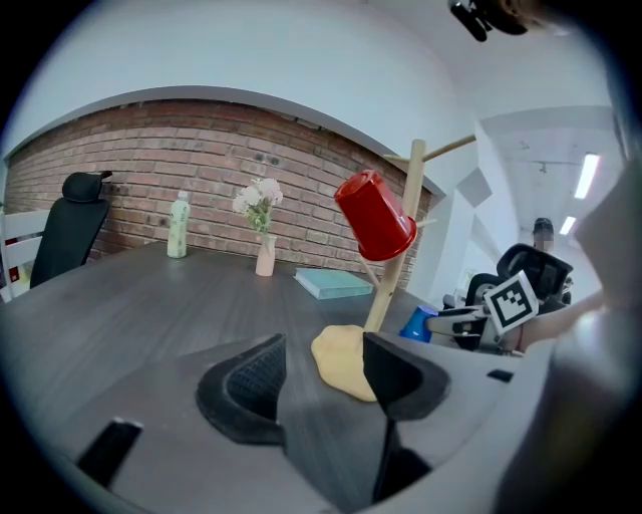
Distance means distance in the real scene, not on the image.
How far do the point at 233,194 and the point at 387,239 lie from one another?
67.1 centimetres

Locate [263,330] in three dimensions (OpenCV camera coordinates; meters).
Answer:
(-0.100, 0.126, 0.232)

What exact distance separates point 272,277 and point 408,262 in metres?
0.945

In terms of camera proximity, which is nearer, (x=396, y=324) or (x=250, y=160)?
(x=396, y=324)

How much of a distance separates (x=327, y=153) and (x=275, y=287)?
2.184 ft

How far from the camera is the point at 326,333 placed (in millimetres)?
251

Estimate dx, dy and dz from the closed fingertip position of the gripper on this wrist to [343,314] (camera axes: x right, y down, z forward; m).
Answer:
(0.044, 0.088, 0.244)

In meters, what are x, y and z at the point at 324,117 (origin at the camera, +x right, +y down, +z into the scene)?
(0.009, -0.593, 0.510)

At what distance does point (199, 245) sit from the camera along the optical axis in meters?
0.563

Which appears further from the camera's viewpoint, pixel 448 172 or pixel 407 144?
pixel 448 172

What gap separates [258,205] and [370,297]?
465 millimetres

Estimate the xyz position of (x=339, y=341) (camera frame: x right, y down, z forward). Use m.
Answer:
(0.029, 0.145, 0.237)

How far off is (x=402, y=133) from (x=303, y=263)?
0.878 m

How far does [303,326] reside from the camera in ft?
0.896

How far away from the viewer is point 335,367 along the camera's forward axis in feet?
0.593

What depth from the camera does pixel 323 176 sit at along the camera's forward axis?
680 millimetres

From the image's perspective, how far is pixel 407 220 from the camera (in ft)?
0.477

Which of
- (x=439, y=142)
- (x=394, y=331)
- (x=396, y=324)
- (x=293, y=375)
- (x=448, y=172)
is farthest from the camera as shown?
(x=448, y=172)

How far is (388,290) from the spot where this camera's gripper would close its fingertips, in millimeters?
113

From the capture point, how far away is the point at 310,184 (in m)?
0.670

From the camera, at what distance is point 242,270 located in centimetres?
46.4

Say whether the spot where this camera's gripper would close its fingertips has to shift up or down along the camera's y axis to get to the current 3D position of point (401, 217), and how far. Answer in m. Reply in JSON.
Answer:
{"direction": "up", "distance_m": 0.093}

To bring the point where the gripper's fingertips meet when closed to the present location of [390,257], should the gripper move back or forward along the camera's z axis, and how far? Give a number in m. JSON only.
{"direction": "forward", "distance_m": 0.038}

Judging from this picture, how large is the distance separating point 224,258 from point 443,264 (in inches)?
49.43

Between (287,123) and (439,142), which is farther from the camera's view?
(439,142)

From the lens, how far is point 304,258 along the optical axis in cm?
74.3

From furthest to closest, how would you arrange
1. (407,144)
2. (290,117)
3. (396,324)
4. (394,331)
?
(407,144) > (290,117) > (396,324) > (394,331)
